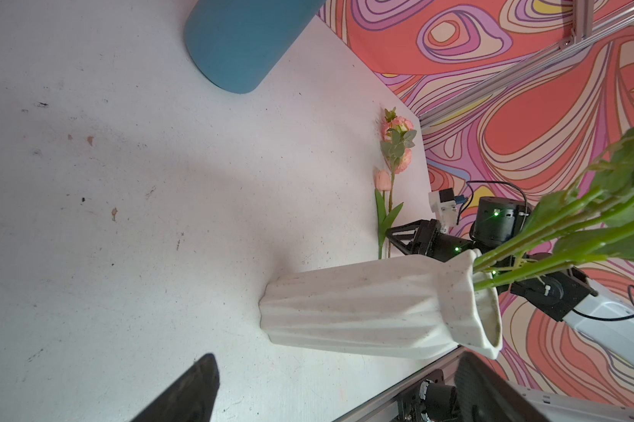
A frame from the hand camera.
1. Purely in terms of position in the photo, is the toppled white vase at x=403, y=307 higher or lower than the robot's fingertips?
higher
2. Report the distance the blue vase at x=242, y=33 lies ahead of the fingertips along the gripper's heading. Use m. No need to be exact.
~0.26 meters
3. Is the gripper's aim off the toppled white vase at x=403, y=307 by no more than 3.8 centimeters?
no
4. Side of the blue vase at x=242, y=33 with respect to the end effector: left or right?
left
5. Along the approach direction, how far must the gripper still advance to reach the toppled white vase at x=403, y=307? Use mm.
~78 millimeters
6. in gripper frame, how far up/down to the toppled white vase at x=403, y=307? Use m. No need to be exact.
0.05 meters down
